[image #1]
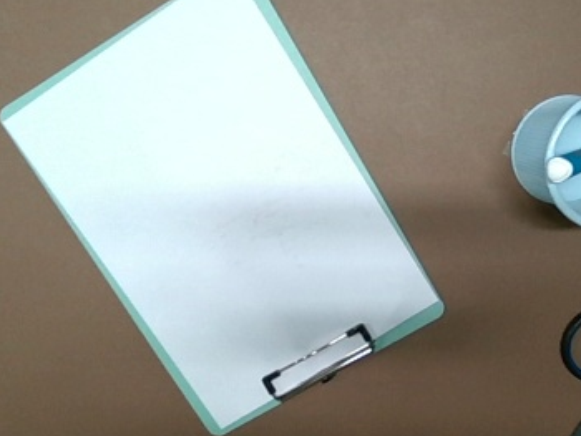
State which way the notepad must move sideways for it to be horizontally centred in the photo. right
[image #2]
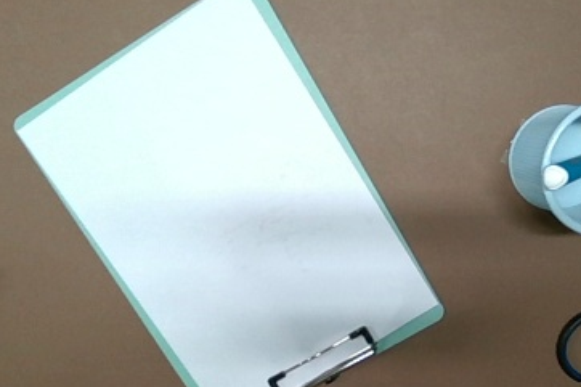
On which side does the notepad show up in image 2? left
